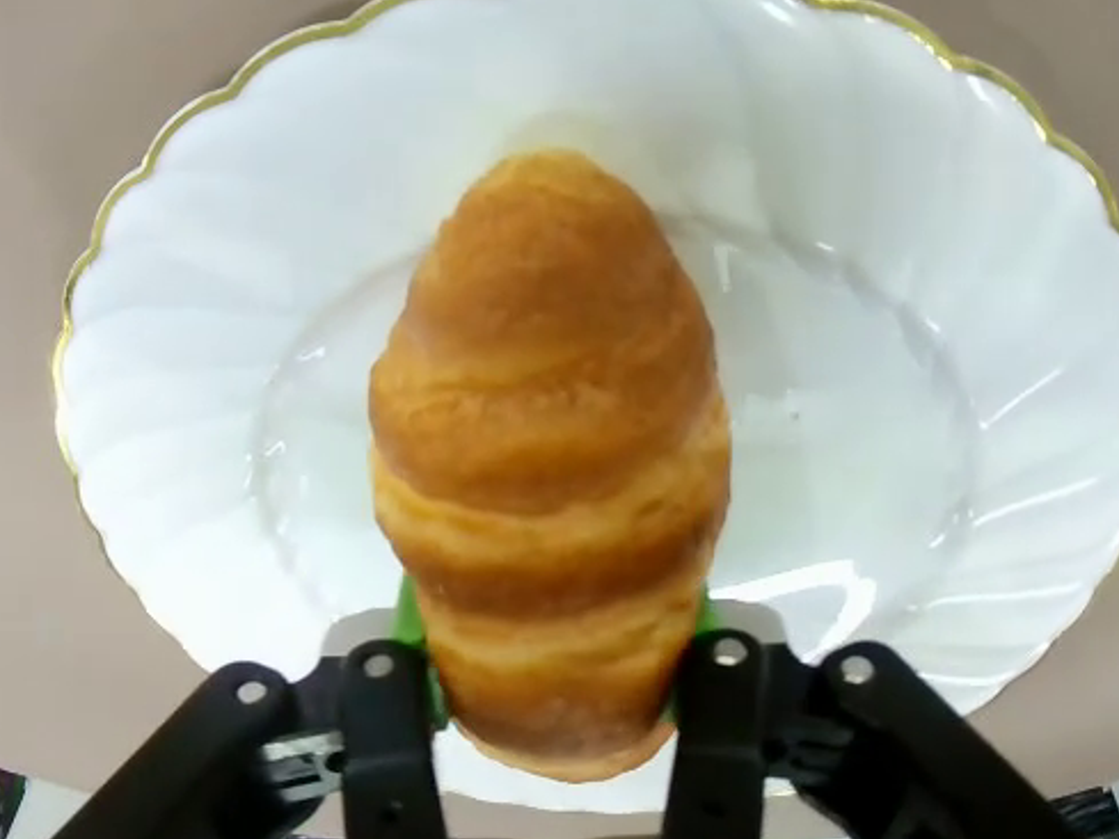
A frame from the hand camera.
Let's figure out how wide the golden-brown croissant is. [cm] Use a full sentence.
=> In reality, the golden-brown croissant is 4.8 cm wide.
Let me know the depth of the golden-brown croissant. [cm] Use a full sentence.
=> Looking through the camera, the golden-brown croissant is about 9.3 cm away.
